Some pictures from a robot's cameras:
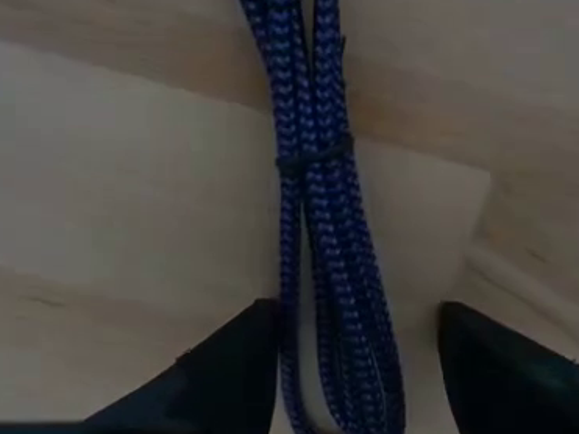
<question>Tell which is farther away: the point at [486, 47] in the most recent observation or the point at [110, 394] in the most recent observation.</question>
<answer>The point at [110, 394] in the most recent observation</answer>
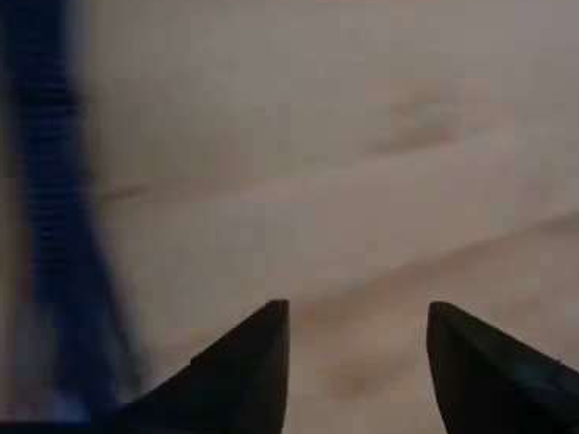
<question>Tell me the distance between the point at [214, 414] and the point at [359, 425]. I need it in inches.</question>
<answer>Around 6.0 in</answer>
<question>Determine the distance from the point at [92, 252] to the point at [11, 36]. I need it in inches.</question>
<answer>Around 2.0 in</answer>
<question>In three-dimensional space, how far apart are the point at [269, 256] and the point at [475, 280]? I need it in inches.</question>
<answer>Around 3.8 in</answer>
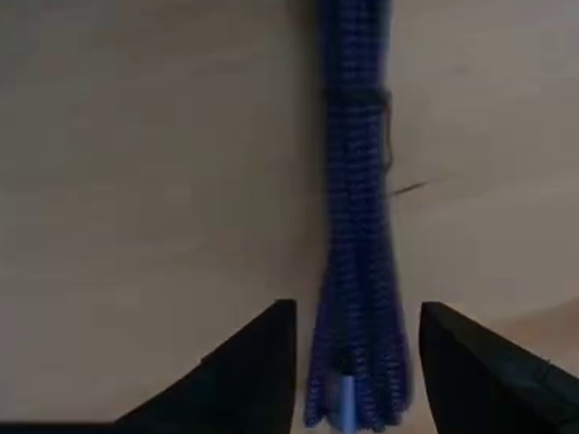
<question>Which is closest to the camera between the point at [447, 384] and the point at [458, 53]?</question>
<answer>The point at [447, 384]</answer>
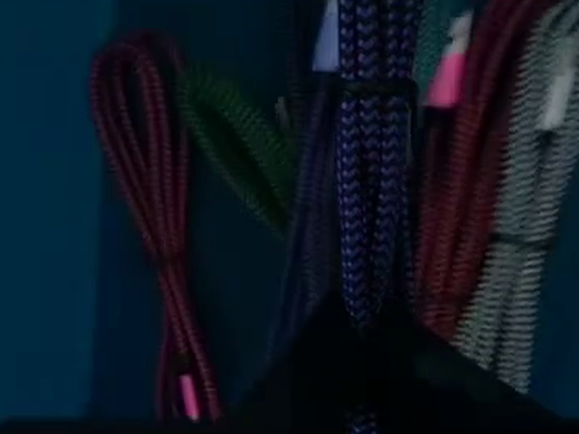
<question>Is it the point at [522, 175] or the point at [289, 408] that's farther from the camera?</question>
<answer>The point at [522, 175]</answer>
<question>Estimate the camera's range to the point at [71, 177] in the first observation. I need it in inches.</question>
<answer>Around 4.1 in</answer>
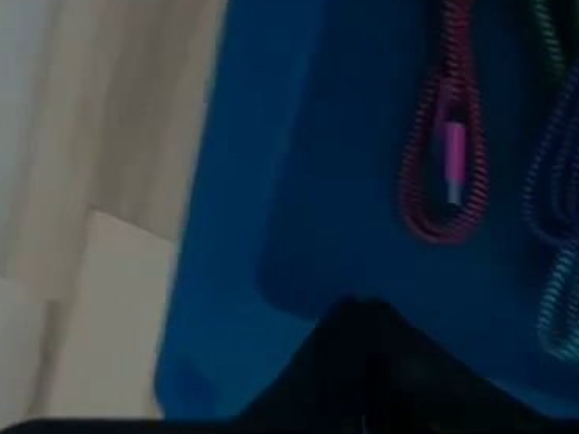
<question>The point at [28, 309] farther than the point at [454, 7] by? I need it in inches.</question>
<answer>Around 3.4 in</answer>
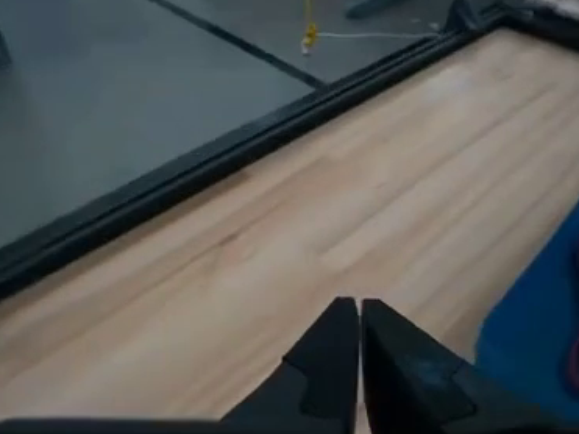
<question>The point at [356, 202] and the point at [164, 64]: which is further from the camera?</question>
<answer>The point at [164, 64]</answer>
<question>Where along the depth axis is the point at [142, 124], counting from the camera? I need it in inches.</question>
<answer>Around 86.2 in</answer>
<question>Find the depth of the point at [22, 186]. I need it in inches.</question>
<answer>Around 75.2 in</answer>
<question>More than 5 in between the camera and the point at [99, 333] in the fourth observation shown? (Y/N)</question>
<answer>Y</answer>
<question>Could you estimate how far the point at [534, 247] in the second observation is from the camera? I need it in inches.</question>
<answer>Around 8.4 in</answer>
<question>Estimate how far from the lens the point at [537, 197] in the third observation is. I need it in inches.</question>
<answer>Around 5.3 in</answer>
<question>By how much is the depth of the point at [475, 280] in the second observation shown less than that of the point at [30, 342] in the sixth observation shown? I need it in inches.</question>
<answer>6.5 in</answer>
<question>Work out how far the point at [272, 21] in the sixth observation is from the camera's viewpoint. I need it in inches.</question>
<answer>Around 115.1 in</answer>
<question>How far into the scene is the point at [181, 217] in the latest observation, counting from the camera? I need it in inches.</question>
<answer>Around 17.9 in</answer>
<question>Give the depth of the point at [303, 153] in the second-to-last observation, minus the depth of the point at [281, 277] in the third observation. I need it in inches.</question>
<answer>2.1 in</answer>
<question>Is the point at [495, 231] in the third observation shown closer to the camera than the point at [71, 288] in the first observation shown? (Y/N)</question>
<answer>N</answer>
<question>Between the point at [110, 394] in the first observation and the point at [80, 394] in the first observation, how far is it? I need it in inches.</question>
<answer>Around 0.3 in</answer>
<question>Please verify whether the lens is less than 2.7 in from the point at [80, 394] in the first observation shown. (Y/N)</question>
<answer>N</answer>
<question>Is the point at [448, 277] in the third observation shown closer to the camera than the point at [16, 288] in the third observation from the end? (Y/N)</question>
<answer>Y</answer>
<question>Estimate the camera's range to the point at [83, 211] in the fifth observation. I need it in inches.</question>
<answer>Around 8.3 in</answer>
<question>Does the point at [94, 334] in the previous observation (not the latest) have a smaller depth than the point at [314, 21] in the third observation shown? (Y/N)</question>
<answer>N</answer>
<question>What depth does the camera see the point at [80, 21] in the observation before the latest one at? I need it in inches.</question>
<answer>Around 7.2 in</answer>
